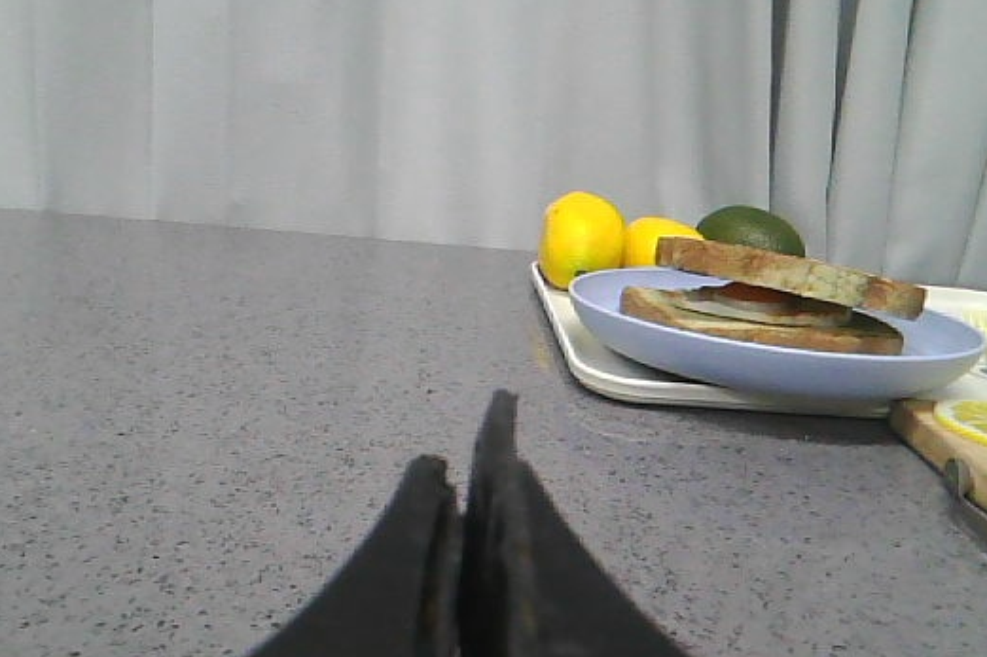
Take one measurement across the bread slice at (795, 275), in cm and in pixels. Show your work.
Actual span ≈ 14.1 cm
Opposite edges: (657, 245), (924, 303)
Apparent span = √((924 - 657)² + (303 - 245)²) = 273 px
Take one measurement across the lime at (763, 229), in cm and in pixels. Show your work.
Actual span ≈ 6.9 cm
Opposite edges: (703, 218), (799, 236)
Apparent span = √((799 - 703)² + (236 - 218)²) = 98 px
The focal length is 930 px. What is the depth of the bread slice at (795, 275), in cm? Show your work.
Distance from the camera = focal length × actual span / apparent span = 930 × 14.1 / 273 = 48.0 cm
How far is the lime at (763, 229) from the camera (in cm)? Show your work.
Distance from the camera = focal length × actual span / apparent span = 930 × 6.9 / 98 = 65.5 cm
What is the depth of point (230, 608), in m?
0.283
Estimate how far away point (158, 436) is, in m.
0.393
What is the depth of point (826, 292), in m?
0.486
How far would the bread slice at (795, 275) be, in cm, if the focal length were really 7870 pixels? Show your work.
Distance from the camera = focal length × actual span / apparent span = 7870 × 14.1 / 273 = 406.5 cm
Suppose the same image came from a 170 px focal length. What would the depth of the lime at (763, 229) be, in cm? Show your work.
Distance from the camera = focal length × actual span / apparent span = 170 × 6.9 / 98 = 12.0 cm
